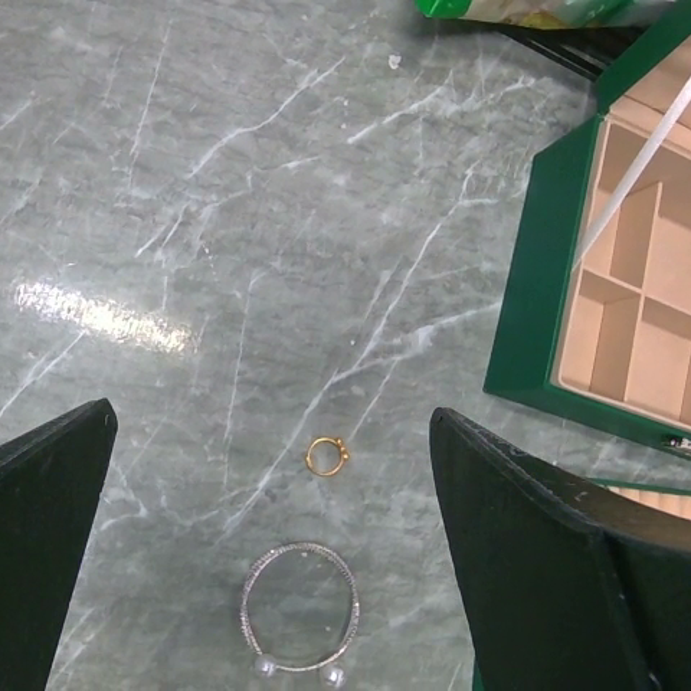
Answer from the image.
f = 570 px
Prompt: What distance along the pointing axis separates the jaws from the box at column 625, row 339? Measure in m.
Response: 0.155 m

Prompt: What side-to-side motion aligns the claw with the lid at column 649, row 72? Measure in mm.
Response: Right: 202 mm

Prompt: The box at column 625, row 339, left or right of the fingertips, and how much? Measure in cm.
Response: Right: 21.8 cm

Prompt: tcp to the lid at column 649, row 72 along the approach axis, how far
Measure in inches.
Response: 9.3 in

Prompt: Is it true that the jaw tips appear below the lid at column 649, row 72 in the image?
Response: Yes

